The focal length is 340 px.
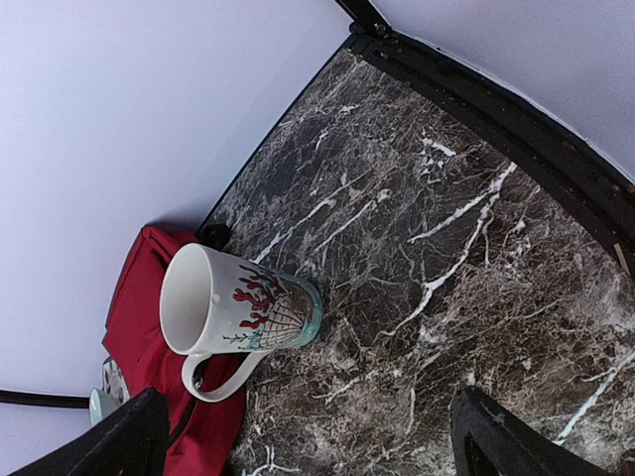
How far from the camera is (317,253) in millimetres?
366

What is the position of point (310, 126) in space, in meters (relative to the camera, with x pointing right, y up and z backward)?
(0.002, 0.145, -0.422)

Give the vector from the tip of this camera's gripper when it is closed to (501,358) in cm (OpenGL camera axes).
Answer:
(14.5, -3.8, -12.4)

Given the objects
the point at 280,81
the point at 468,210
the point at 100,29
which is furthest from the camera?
the point at 280,81

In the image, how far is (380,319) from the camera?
29.7 cm

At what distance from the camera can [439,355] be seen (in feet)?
0.829

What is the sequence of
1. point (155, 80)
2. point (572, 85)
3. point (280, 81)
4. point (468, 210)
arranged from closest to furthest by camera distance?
1. point (572, 85)
2. point (468, 210)
3. point (155, 80)
4. point (280, 81)

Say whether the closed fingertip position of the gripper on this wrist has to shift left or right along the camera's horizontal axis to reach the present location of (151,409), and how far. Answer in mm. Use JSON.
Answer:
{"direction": "left", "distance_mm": 47}

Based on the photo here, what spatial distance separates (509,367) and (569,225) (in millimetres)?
116

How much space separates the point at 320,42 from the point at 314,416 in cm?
48.2

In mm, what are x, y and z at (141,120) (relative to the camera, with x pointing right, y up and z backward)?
(-229, 162, -408)

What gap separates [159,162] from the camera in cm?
46.4

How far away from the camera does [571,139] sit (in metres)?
0.214

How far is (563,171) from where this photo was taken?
215mm

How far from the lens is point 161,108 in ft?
1.345

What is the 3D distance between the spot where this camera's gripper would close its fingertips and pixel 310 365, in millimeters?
255

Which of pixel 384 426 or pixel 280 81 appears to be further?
pixel 280 81

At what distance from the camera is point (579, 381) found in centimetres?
17.2

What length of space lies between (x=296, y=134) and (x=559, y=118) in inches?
12.45

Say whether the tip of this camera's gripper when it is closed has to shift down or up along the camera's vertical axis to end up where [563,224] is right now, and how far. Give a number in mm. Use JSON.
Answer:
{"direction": "up", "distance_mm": 63}

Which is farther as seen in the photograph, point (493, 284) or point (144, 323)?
point (144, 323)

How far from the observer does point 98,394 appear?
0.584 metres

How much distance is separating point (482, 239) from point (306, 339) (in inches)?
7.61

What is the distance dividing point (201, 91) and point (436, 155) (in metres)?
0.317

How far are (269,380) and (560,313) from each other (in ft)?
1.001

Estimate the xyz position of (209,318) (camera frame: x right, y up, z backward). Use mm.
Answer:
(-72, -58, -236)
